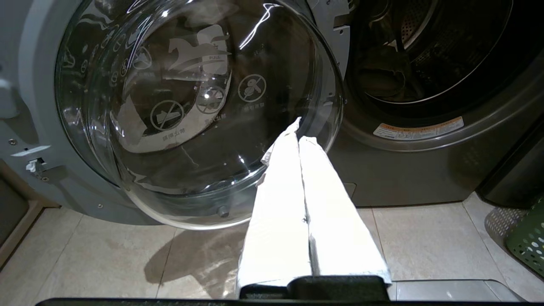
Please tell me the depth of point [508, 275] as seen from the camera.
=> Around 82.1 centimetres
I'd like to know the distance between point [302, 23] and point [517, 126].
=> Around 70.6 centimetres
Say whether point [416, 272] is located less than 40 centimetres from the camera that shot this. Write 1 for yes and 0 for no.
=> 0
